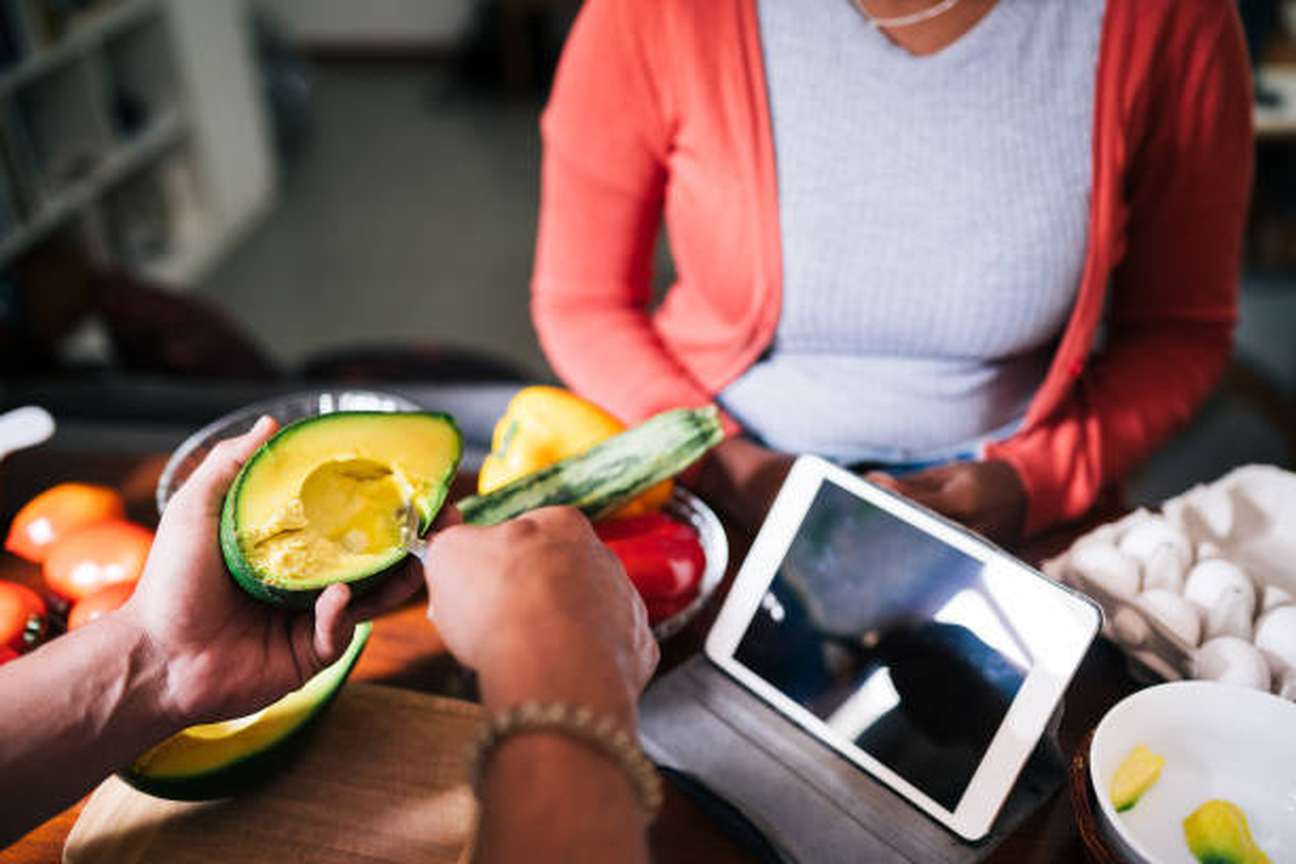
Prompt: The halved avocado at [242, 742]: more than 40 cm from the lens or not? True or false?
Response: True.

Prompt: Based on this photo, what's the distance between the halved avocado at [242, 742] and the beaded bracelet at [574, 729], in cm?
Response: Close to 22 cm.

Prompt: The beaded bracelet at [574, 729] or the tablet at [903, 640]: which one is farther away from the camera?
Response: The tablet, I'd say.

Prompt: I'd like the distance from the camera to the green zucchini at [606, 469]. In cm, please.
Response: That's 80 cm.

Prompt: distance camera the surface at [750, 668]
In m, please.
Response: About 0.76 m.

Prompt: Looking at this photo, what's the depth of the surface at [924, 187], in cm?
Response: 93 cm or so.

